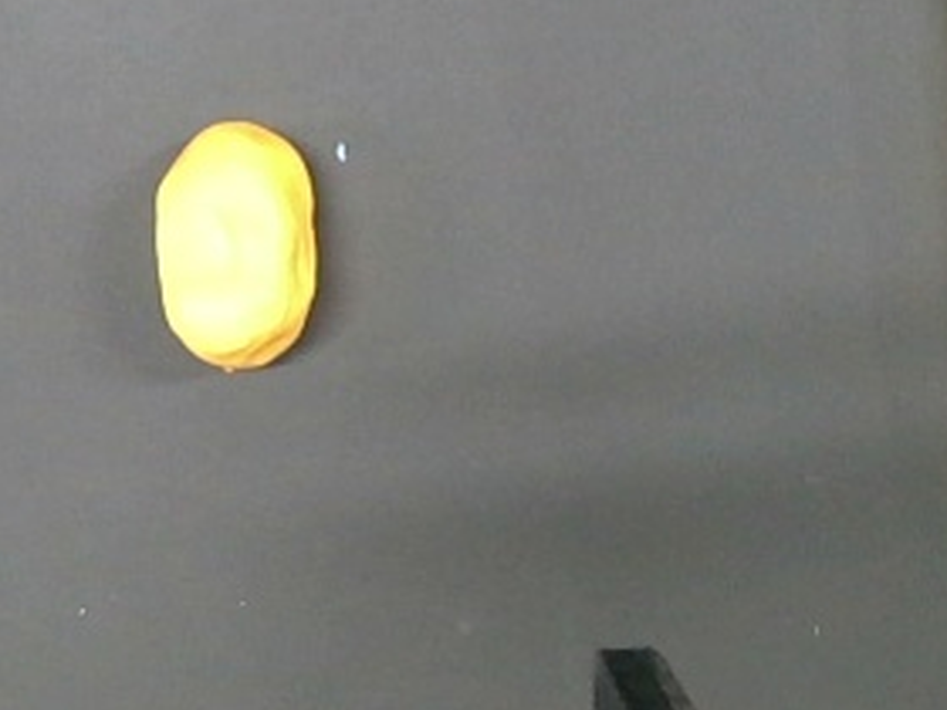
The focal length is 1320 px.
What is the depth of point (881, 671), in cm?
54.8
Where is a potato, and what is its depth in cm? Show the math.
Pixel: (235, 245)
Edge pixels: (236, 123), (236, 370)
Apparent size = 370 - 123 = 247 px
Physical size ≈ 9.2 cm
Distance from the camera = focal length * physical size / apparent size = 1320 * 9.2 / 247 = 49.2 cm
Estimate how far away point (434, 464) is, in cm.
53.9
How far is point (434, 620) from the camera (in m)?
0.547
